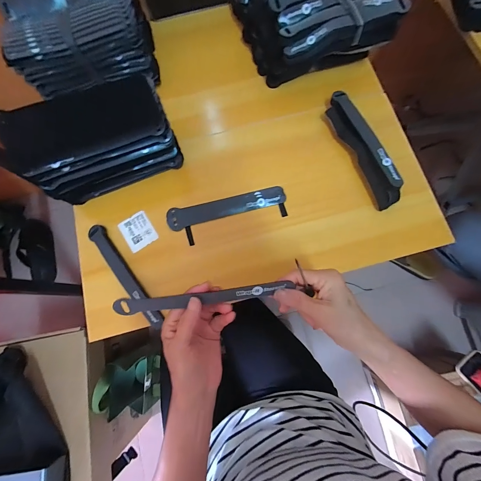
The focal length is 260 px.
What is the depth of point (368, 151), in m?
0.406
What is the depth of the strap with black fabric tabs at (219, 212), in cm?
42.6
